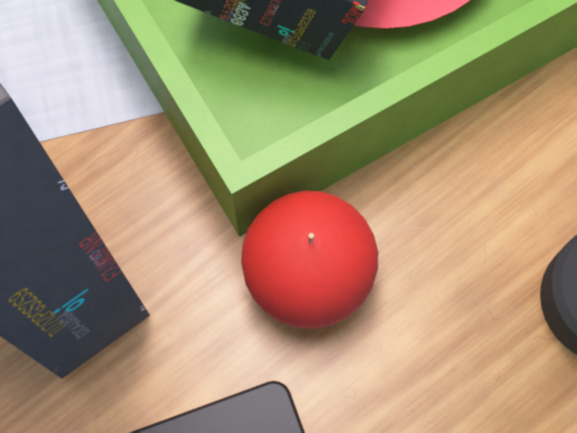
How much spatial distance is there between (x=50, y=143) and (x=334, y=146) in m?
0.178

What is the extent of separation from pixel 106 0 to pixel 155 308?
177 millimetres

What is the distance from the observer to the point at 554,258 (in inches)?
21.52

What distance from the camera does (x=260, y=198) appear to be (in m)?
0.527

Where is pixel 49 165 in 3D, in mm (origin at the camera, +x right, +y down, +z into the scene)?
(-79, -17, 327)

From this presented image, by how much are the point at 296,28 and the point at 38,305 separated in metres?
0.218

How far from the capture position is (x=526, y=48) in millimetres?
553

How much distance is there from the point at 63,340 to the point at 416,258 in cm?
20.2

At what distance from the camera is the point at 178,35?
605 mm

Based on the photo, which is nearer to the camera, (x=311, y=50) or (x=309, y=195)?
(x=309, y=195)

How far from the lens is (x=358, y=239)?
1.657 ft

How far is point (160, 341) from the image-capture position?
55.0 centimetres

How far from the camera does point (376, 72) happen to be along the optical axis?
59.7cm

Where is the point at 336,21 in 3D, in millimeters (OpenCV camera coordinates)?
(26, -105, 532)

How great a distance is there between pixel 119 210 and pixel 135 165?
0.029 m

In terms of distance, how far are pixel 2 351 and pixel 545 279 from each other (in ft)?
0.993

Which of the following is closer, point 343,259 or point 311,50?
point 343,259

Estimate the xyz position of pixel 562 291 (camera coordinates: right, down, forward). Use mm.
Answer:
(144, 40, 522)

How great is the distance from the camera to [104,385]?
21.35 inches

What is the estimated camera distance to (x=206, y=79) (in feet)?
1.954
